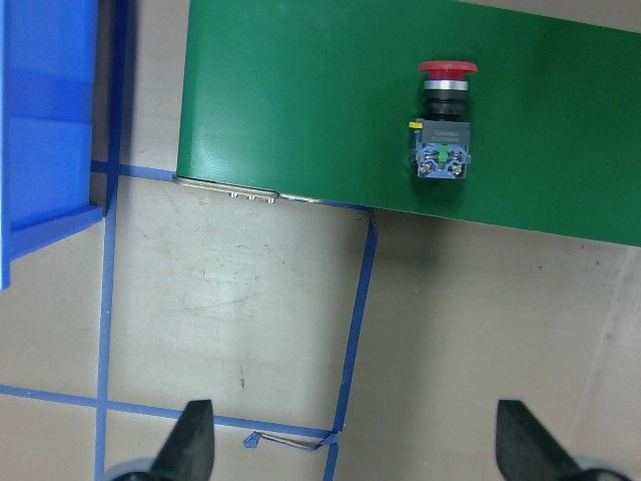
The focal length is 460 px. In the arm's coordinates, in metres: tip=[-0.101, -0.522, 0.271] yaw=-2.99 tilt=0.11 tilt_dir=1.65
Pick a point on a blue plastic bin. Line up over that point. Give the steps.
Blue plastic bin: pixel (47, 39)
Where the gripper would land: (339, 239)
Offset right in the image ≈ -0.203 m
Offset up in the image ≈ 0.161 m
Image right, in the arm's axes = (cos(yaw), sin(yaw)) = (cos(-2.99), sin(-2.99)) = (-0.989, -0.151)
Image up, in the arm's axes = (-sin(yaw), cos(yaw)) = (0.151, -0.989)
Move = offset right * image right + offset up * image up = -0.203 * (-0.989, -0.151) + 0.161 * (0.151, -0.989) = (0.225, -0.129) m
Target = tip + move = (-0.101, -0.522) + (0.225, -0.129) = (0.124, -0.651) m
Distance to move = sqrt(0.225^2 + (-0.129)^2) = 0.259 m
Lined up before the move (within 0.02 m)? 0.259 >= 0.02, so no
